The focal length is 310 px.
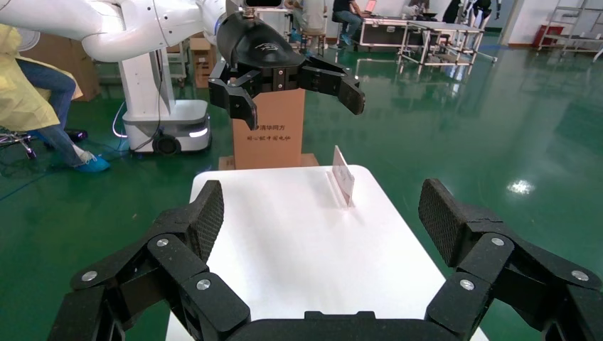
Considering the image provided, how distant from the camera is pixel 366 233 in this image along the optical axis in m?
0.786

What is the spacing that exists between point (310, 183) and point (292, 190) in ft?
0.211

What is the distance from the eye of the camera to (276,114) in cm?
189.9

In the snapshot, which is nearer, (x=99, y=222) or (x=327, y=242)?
(x=327, y=242)

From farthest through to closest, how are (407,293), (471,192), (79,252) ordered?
(471,192) > (79,252) > (407,293)

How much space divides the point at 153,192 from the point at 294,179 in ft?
4.622

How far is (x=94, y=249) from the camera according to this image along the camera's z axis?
5.265 ft

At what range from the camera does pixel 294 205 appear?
0.878 metres

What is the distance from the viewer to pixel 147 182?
82.86 inches

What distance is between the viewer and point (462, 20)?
18.445ft

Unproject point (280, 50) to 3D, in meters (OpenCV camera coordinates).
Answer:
(-0.026, -0.140, 0.349)

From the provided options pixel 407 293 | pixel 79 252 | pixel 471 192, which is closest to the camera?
pixel 407 293

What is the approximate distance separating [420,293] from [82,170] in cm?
243.6

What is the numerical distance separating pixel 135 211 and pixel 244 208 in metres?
1.308

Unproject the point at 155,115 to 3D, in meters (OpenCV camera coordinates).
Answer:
(-1.091, -0.432, 2.275)

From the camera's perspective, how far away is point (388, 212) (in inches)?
33.77

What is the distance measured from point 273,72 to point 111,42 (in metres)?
0.370

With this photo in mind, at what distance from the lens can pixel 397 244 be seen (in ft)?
2.468

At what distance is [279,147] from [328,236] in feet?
4.290

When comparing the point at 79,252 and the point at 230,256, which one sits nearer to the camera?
the point at 230,256

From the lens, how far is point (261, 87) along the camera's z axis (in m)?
0.346

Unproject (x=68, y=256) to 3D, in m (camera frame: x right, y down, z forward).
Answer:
(-1.197, 0.423, 1.564)
